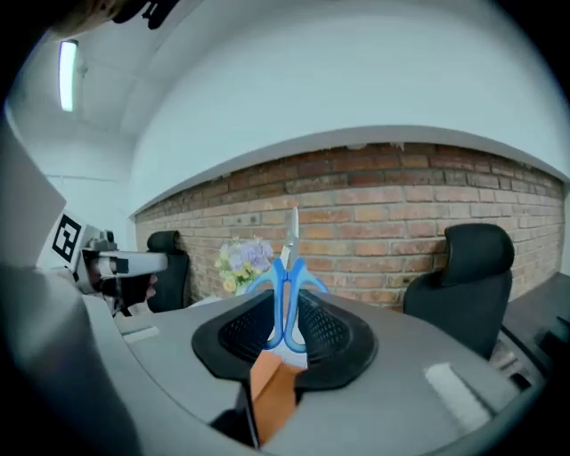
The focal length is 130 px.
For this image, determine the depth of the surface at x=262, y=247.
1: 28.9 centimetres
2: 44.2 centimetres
2
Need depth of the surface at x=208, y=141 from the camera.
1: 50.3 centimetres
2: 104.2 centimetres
1
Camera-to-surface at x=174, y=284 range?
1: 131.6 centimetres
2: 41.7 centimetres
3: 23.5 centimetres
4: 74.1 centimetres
4
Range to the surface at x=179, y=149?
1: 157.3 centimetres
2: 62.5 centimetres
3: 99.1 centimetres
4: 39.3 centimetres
2
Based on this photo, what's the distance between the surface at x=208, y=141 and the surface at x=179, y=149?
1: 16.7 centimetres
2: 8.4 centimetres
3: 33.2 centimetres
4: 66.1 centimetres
3
